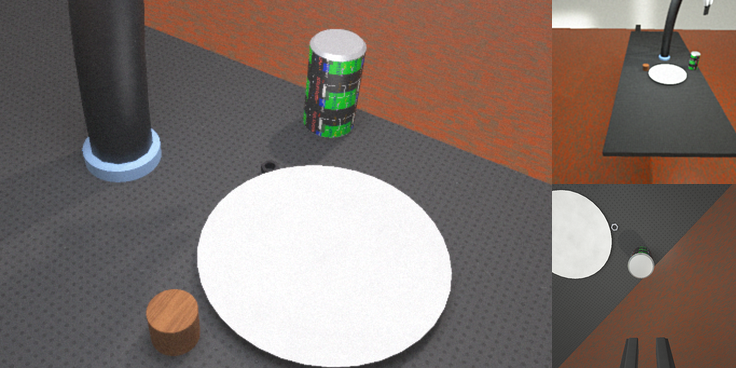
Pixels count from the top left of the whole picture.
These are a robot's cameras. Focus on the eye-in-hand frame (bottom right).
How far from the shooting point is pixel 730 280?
1467 mm

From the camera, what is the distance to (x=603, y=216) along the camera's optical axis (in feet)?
1.385

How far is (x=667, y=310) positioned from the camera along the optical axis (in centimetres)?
157.9

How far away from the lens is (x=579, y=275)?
18.96 inches

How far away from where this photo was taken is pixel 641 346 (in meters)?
1.742

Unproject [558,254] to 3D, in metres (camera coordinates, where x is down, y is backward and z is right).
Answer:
(-0.069, -0.469, -0.273)

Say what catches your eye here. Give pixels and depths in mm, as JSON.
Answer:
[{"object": "plate", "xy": [568, 234], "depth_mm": 449}, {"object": "can", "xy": [641, 263], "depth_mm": 357}, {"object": "nut", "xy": [612, 227], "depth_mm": 439}]

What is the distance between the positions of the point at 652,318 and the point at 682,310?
13.56 inches

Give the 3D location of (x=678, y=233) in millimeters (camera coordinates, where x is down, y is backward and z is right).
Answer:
(-131, -452, 106)

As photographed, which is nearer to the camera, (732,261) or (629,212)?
(629,212)

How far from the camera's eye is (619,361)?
5.961ft

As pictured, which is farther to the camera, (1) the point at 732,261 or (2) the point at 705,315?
(2) the point at 705,315

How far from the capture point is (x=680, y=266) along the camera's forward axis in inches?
55.92

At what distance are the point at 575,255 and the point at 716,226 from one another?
1.252m

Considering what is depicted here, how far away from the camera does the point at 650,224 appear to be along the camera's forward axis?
443 mm

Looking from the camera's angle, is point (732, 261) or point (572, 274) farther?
point (732, 261)

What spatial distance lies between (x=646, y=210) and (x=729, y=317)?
1636 millimetres

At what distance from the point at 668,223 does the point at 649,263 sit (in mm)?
166
